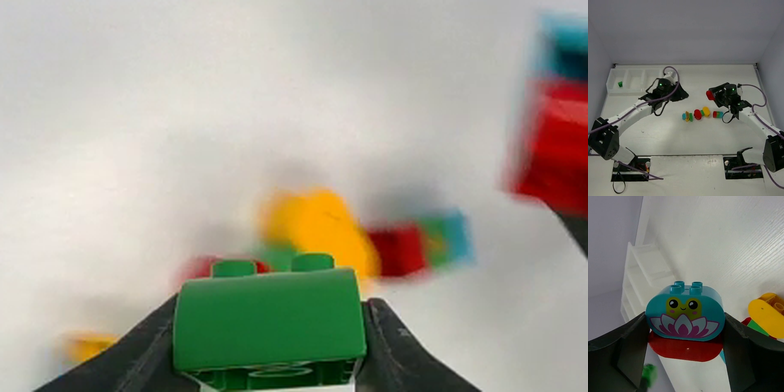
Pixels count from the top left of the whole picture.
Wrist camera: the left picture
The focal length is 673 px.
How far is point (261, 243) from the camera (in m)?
0.35
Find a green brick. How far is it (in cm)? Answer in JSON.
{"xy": [269, 318], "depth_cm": 11.2}
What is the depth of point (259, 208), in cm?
35.3
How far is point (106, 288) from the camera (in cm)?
30.3
